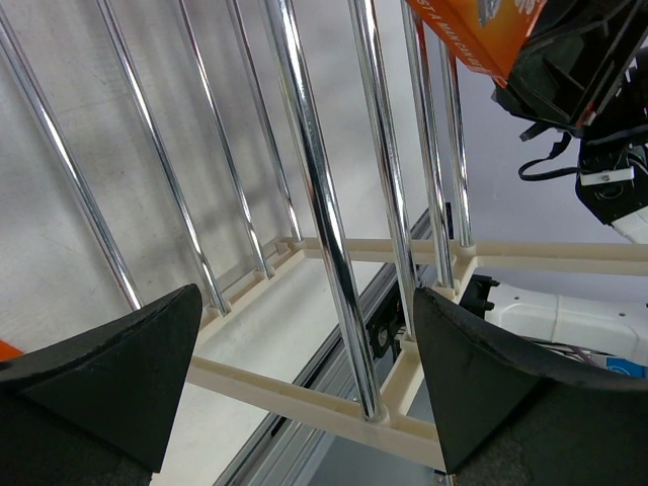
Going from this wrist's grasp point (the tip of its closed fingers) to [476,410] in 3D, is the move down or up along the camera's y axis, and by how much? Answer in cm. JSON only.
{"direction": "down", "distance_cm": 2.0}

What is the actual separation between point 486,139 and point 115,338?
0.806m

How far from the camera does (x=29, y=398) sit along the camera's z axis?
62 mm

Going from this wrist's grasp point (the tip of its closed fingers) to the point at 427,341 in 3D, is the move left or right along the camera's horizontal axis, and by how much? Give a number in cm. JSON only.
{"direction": "right", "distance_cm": 4.0}

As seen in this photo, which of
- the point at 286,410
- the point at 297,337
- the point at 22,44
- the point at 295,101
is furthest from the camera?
the point at 297,337

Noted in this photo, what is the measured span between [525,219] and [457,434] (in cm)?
80.6

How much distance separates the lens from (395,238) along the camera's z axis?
6.87 inches

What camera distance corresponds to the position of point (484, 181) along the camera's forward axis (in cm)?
81.2

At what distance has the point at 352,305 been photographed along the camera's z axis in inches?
5.43

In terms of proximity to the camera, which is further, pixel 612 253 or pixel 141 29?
pixel 141 29

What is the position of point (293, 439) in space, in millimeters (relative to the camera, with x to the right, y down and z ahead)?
(-32, 215, 442)

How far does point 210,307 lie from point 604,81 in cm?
33.7

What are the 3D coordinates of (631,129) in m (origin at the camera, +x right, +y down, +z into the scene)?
(0.275, -0.105, 0.349)

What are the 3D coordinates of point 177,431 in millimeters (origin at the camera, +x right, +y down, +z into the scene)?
(-116, 149, 318)

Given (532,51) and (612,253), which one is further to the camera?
(532,51)

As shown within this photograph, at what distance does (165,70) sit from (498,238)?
757mm

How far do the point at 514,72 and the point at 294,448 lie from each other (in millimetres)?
418

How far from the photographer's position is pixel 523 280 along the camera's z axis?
2.902ft

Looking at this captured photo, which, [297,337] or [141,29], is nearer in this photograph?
[141,29]

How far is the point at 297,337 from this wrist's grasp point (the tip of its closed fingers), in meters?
0.309

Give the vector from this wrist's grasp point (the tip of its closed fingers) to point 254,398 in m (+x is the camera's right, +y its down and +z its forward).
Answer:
(-0.029, 0.059, 0.052)

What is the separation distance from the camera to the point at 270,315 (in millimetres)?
409

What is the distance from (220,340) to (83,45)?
244mm

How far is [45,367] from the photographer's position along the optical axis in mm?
74

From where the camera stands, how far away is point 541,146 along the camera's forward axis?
729 millimetres

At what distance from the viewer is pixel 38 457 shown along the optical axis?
2.60 inches

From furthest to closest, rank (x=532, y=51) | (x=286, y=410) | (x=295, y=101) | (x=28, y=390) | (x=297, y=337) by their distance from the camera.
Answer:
(x=297, y=337) → (x=532, y=51) → (x=286, y=410) → (x=295, y=101) → (x=28, y=390)
